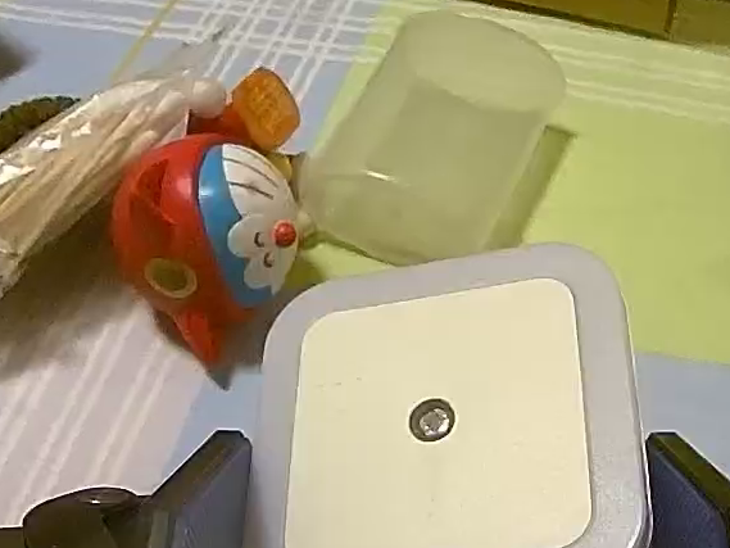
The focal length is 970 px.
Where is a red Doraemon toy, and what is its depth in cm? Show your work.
Location: (203, 222)
Edges: (169, 142), (288, 272)
Size in pixels = √((288 - 169)² + (272 - 142)²) = 176 px
Real size ≈ 4.0 cm
Distance = focal length · real size / size in pixels = 970 · 4.0 / 176 = 22.0 cm
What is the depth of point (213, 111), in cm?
22.6
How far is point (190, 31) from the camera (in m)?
0.32
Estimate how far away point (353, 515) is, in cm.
12.4
